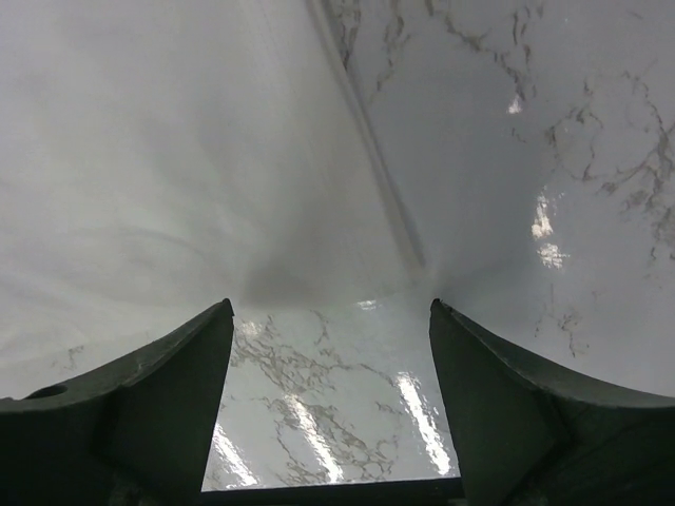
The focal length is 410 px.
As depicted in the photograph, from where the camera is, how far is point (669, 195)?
117mm

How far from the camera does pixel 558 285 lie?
0.14 meters

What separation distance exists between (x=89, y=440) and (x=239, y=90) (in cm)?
11.0

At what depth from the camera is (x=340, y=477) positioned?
0.677 ft

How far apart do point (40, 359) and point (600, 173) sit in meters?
0.28

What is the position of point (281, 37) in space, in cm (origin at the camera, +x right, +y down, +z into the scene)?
(-1.7, -6.6, 12.5)

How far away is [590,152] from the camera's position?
0.386 ft

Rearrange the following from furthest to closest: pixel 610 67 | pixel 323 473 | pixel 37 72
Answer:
pixel 323 473 → pixel 37 72 → pixel 610 67

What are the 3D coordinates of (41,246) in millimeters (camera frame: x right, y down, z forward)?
(-136, -4, 189)

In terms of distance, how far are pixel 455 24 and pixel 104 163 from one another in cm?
13.6

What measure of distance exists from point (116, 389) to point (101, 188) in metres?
0.12

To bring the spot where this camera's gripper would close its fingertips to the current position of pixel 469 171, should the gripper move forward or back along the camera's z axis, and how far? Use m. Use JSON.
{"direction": "back", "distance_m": 0.021}

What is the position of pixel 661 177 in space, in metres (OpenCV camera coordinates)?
(0.093, -0.022, 0.116)

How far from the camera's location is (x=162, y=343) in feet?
0.34

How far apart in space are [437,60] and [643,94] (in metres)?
0.06

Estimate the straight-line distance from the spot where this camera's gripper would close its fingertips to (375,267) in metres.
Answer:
0.02

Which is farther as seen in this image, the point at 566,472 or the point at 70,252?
the point at 70,252

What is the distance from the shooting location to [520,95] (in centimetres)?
11.6

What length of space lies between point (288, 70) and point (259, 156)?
0.099 feet

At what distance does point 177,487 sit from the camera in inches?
3.79

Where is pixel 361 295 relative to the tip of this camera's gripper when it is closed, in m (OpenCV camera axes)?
(0.012, -0.005, 0.008)

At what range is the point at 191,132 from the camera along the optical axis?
0.15 meters

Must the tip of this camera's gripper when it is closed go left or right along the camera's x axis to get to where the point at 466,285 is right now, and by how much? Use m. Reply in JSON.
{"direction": "right", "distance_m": 0.048}

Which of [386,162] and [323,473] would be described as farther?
[323,473]

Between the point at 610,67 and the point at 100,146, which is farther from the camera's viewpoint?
the point at 100,146

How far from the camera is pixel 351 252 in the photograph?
5.92 inches

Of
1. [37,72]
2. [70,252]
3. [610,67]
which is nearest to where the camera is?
[610,67]
